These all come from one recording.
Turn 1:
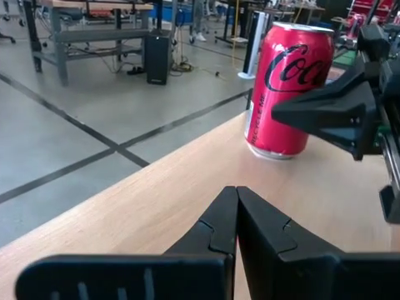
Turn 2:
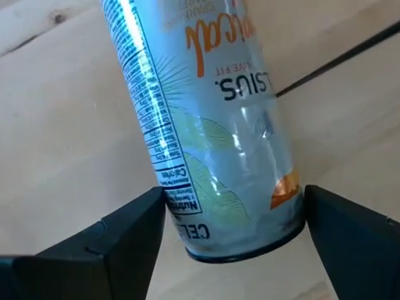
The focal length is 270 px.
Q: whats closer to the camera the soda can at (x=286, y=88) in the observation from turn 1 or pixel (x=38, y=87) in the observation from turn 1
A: the soda can at (x=286, y=88) in the observation from turn 1
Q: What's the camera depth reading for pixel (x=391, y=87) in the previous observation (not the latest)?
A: 0.18 m
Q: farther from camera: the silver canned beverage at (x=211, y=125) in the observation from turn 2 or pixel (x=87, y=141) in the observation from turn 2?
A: pixel (x=87, y=141) in the observation from turn 2
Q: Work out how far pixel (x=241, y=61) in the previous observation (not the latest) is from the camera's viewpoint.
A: 4.77 m
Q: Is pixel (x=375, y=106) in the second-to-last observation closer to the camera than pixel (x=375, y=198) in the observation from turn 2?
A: no
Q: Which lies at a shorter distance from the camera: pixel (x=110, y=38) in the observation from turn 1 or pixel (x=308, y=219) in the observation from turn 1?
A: pixel (x=308, y=219) in the observation from turn 1
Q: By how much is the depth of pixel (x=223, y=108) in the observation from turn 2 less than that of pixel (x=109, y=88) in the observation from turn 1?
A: 3.03 m
